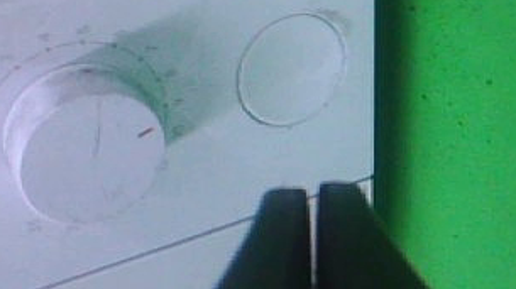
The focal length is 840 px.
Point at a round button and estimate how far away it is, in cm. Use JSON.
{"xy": [290, 75], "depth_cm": 23.9}
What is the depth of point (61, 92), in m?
0.20
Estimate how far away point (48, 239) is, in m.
0.23
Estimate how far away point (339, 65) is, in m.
0.24
